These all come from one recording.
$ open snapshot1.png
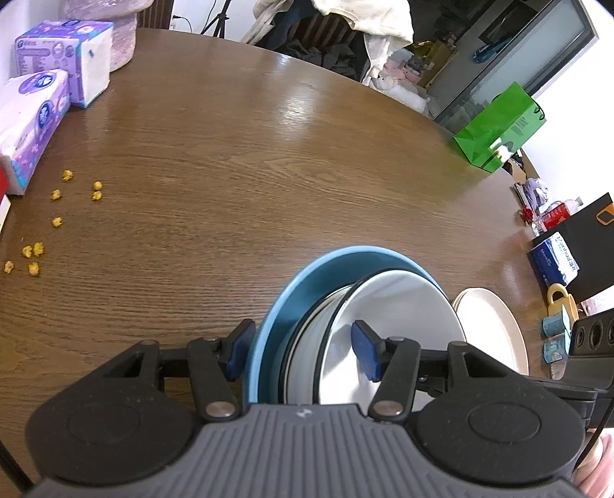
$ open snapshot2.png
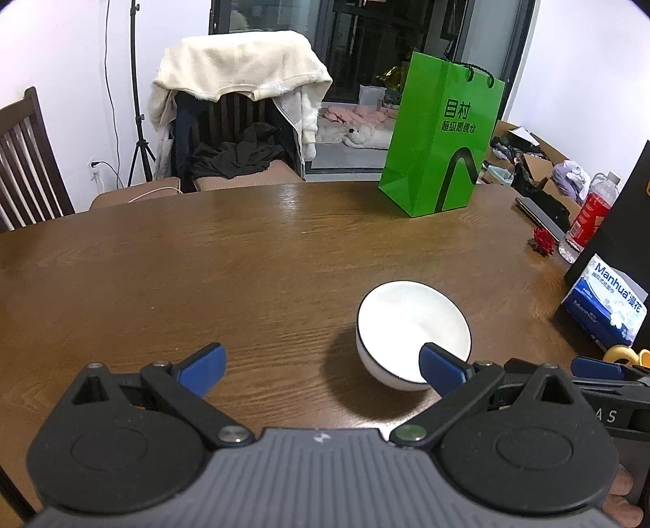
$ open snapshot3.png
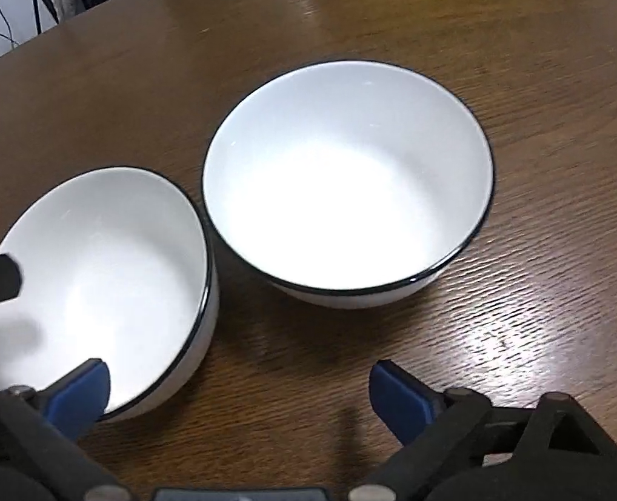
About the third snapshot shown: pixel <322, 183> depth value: 9in.
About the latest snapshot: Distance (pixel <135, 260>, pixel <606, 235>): 9in.
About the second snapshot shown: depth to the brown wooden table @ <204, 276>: 14in.
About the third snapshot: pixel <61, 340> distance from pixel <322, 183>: 6in.
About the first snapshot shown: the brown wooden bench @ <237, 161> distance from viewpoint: 12in.
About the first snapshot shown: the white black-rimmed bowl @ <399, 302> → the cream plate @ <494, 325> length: 13in.
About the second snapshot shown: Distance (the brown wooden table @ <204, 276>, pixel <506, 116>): 110in.
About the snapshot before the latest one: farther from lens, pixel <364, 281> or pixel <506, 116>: Pixel <506, 116>.
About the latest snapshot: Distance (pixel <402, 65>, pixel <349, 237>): 6in.
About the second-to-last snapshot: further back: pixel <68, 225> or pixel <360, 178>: Pixel <360, 178>.
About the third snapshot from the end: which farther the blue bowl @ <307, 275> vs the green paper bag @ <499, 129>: The green paper bag.
